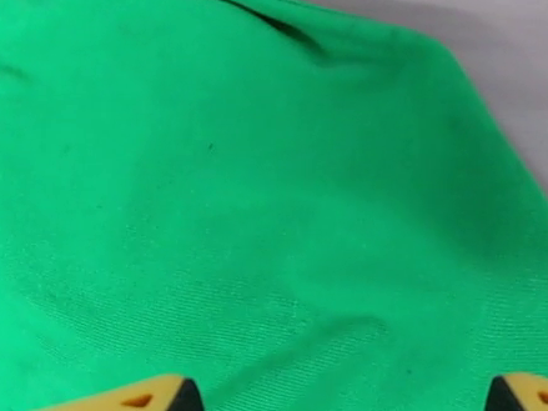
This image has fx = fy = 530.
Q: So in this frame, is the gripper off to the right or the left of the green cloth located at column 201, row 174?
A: Right
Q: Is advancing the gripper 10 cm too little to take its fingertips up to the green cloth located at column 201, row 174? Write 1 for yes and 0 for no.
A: 1
